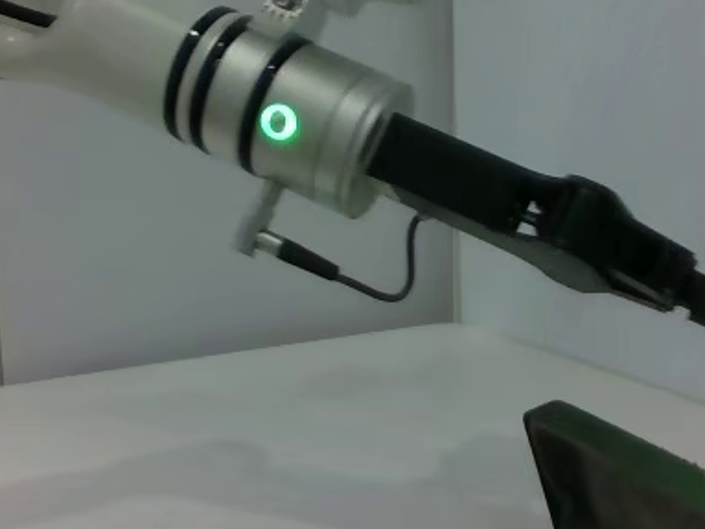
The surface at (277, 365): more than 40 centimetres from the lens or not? Yes.
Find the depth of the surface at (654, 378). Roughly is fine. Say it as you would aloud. Seventy-four centimetres.
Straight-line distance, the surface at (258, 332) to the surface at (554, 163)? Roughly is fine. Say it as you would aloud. Twenty-nine centimetres.
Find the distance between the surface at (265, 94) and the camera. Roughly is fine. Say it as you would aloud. Forty-one centimetres.
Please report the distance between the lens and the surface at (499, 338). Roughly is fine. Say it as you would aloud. Ninety-two centimetres.
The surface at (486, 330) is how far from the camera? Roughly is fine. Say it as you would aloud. Ninety-four centimetres.
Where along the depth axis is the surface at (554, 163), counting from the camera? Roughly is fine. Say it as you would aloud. Eighty centimetres.
